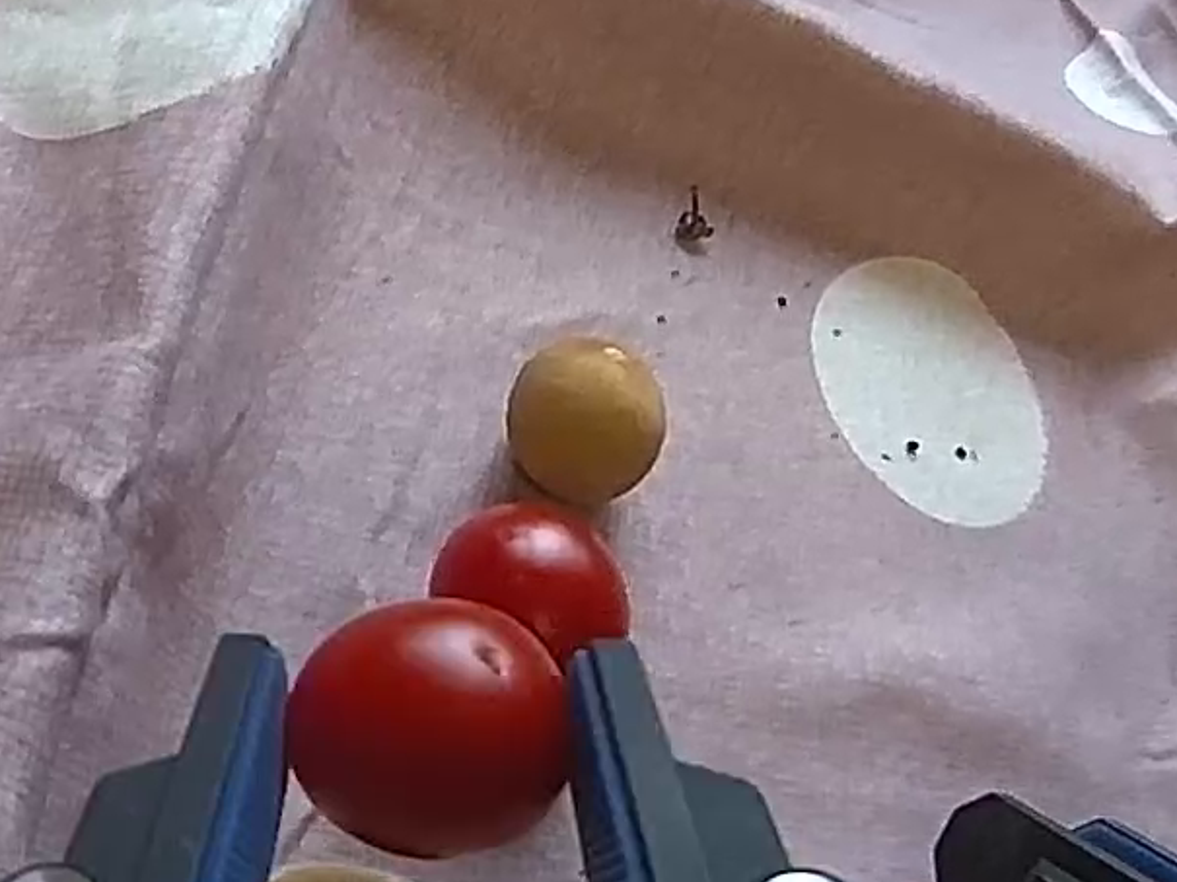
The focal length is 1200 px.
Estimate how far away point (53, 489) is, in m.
0.14
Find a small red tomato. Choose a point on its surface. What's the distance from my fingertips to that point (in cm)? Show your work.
Where the fingertips would meet: pixel (439, 688), depth ≈ 13.1 cm
Small red tomato: pixel (432, 715), depth ≈ 11.1 cm
Ahead = object depth − fingertip depth = 11.1 − 13.1 = -2.0 cm
Right of the fingertips ≈ -0.1 cm
Down from the fingertips ≈ -0.2 cm
Distance = √(ahead² + right² + down²) = √((-2.0)² + (-0.1)² + (-0.2)²) = 2.0 cm
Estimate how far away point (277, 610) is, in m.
0.17
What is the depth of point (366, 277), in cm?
21.3
